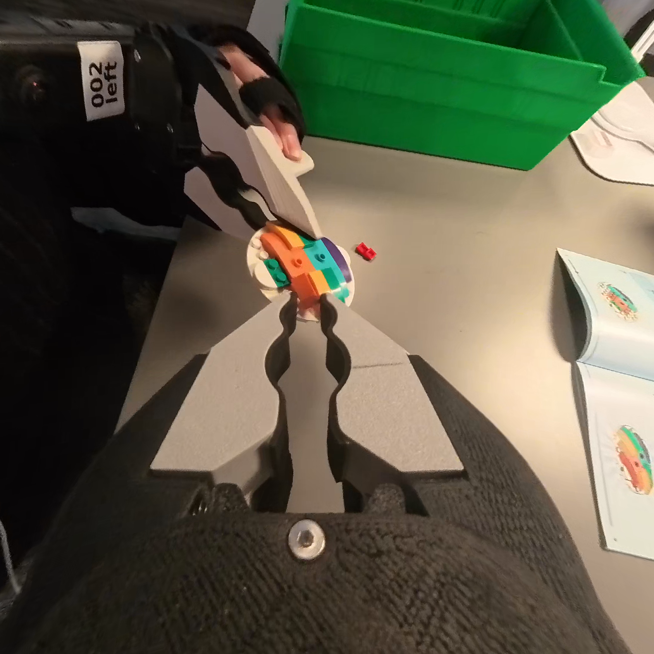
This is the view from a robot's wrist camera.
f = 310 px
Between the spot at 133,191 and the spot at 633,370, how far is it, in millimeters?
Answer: 468 mm
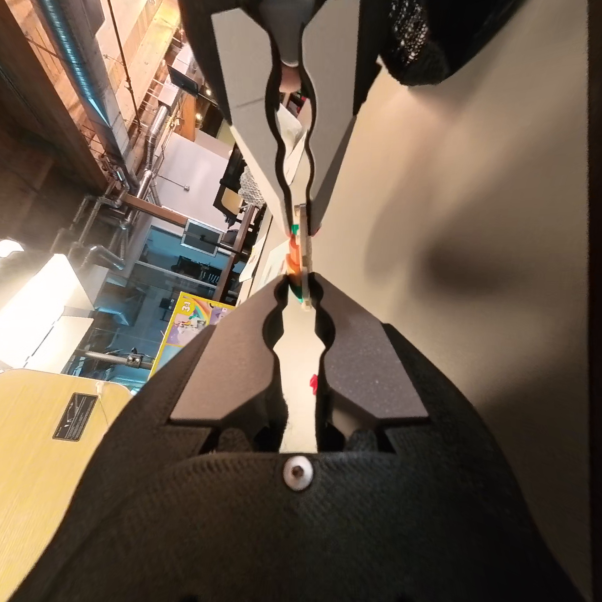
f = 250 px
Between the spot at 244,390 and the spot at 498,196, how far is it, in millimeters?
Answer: 137 mm
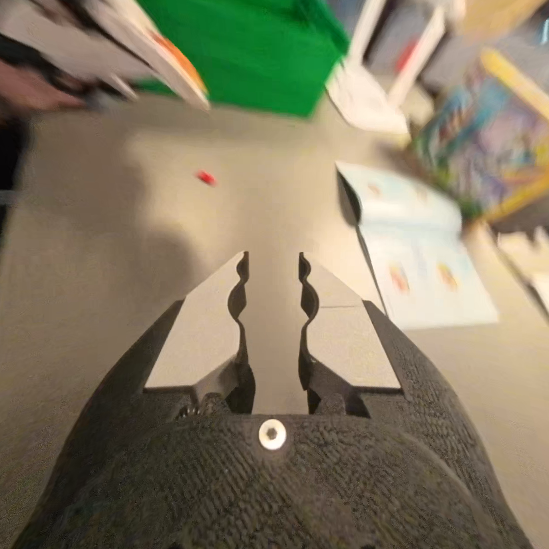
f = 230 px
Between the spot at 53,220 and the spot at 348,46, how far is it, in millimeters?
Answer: 384 mm
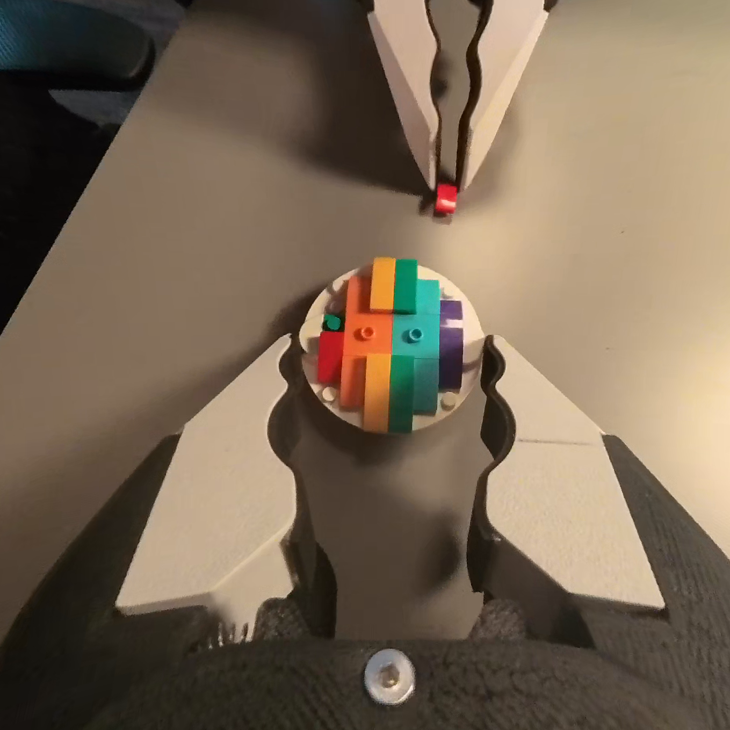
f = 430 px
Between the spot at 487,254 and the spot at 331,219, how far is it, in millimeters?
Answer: 68 mm
